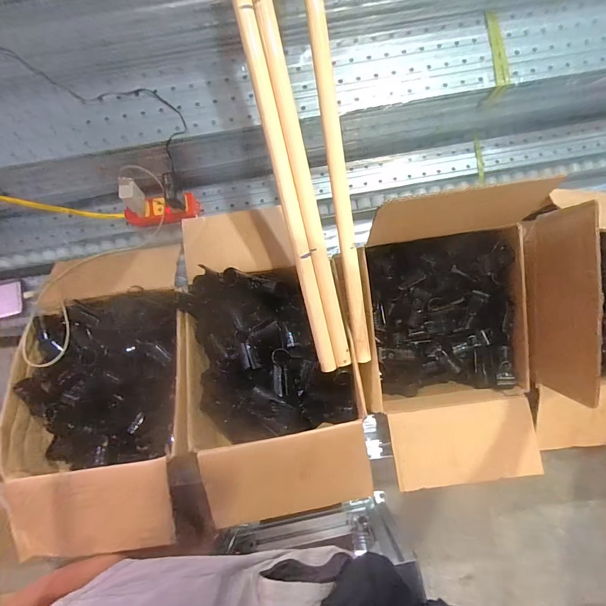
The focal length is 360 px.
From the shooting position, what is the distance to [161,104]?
71.6 centimetres

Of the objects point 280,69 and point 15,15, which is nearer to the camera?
point 280,69

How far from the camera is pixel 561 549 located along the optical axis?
0.722 meters

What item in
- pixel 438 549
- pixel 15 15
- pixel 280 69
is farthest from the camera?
pixel 438 549

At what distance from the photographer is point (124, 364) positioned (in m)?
0.658

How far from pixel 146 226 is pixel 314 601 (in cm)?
76.8

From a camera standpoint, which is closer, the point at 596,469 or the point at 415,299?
the point at 415,299

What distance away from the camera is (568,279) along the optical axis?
1.823 feet

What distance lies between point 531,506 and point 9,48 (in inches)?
52.28

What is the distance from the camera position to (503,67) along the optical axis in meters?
0.701

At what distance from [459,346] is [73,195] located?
0.871 metres

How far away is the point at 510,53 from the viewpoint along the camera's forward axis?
705mm

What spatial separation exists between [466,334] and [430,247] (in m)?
0.184

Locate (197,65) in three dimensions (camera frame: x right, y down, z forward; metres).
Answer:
(-0.206, -0.463, 0.716)

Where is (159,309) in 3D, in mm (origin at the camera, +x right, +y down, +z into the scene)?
(-264, 12, 667)

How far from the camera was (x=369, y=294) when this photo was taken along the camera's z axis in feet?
2.025

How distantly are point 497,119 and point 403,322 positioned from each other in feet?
1.730

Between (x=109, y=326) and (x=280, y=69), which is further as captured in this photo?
(x=109, y=326)

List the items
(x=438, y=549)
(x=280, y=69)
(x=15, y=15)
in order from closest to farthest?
(x=280, y=69), (x=15, y=15), (x=438, y=549)

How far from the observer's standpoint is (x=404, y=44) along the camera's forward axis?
716mm

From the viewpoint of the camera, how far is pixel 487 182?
2.839ft

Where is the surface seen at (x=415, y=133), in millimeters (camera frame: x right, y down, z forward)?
(258, -386, 817)

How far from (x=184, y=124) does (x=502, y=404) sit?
0.807 metres
